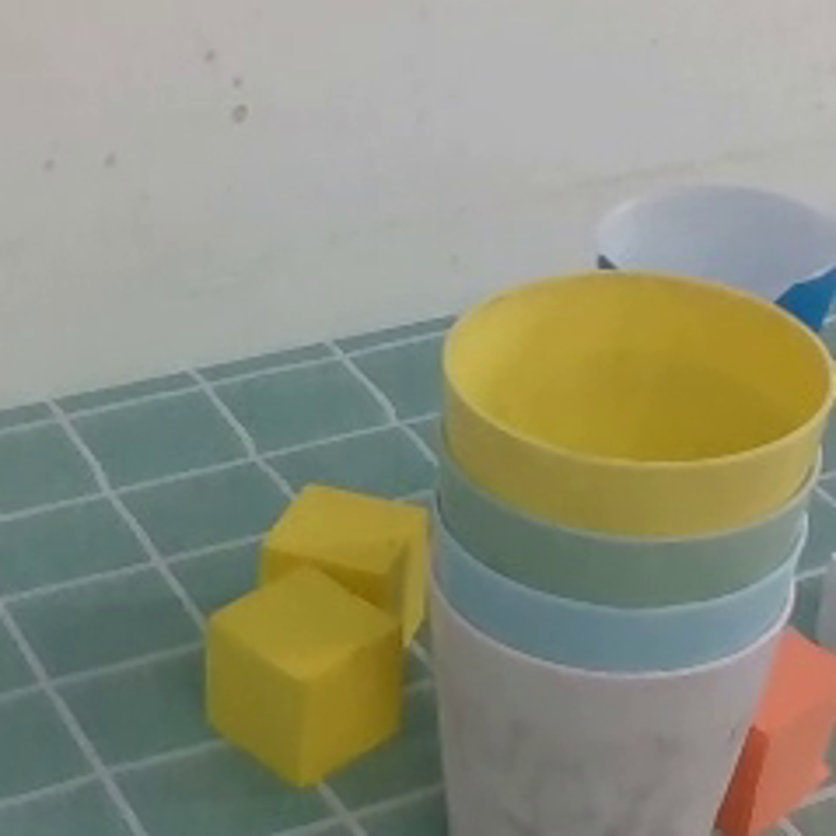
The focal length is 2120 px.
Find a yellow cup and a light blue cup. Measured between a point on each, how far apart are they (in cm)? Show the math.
Yellow cup: at (624, 400), depth ~ 45.9 cm
Light blue cup: at (764, 243), depth ~ 49.2 cm
Offset in the image plane ~ 5.5 cm
Depth offset = 49.2 - 45.9 = 3.3 cm
Total distance = sqrt(offset in the image plane**2 + depth offset**2) = sqrt(5.5**2 + 3.3**2) = 6.4 cm
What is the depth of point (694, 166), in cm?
74.2
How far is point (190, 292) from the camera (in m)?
0.686
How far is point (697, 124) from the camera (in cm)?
73.3
